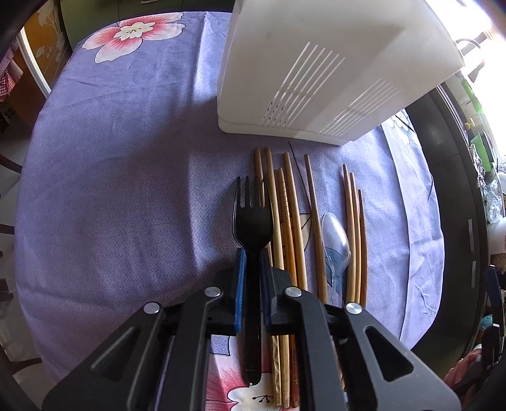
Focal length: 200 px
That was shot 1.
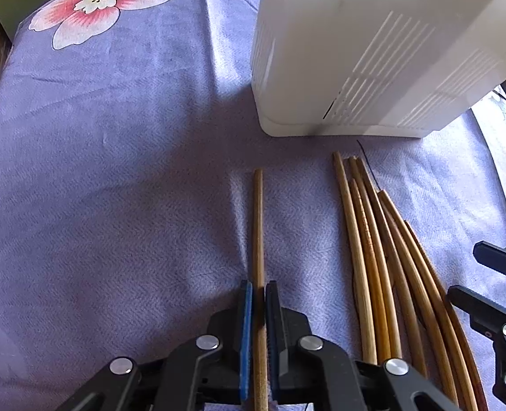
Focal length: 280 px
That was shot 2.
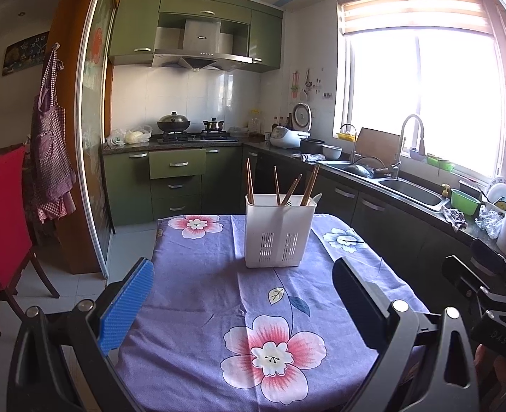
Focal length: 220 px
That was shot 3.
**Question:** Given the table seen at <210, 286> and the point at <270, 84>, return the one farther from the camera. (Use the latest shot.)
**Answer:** the point at <270, 84>

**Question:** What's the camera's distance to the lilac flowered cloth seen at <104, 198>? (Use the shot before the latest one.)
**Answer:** 13.0 centimetres

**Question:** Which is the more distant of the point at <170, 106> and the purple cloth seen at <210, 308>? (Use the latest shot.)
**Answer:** the point at <170, 106>

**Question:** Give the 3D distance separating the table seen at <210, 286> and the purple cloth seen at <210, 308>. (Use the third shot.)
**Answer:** 5.7 centimetres

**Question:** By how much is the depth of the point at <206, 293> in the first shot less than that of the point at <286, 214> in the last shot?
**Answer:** 35.2 centimetres

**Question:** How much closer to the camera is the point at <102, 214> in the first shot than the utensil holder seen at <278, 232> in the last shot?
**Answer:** 33.7 centimetres

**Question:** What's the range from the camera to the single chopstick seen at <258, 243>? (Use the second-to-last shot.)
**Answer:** 13.2 centimetres

